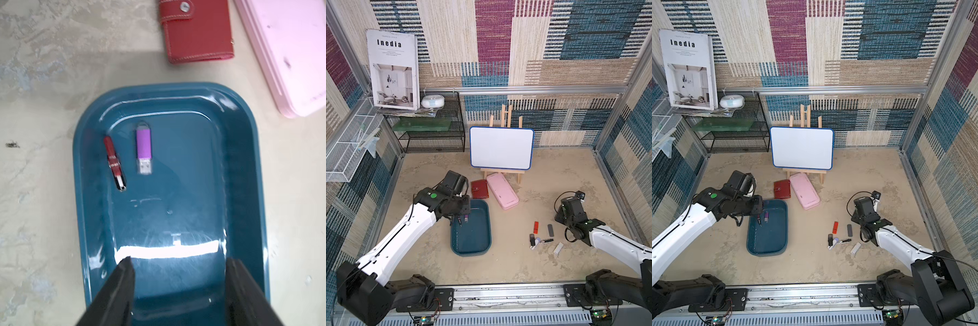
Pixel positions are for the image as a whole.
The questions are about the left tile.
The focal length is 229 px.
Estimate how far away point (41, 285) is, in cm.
24.0
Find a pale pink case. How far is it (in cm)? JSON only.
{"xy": [285, 24], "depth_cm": 24.5}
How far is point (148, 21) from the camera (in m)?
0.253
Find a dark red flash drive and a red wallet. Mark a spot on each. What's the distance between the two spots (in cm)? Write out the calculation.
Dark red flash drive: pixel (114, 162), depth ≈ 23.3 cm
Red wallet: pixel (195, 7), depth ≈ 24.3 cm
Offset in the image plane ≈ 17.4 cm
Depth offset = 24.3 - 23.3 = 1.0 cm
Total distance = √(offset in the image plane² + depth offset²) = √(17.4² + 1.0²) = 17.4 cm
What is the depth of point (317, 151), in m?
0.289
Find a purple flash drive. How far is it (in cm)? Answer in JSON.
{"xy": [143, 143], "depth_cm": 24.5}
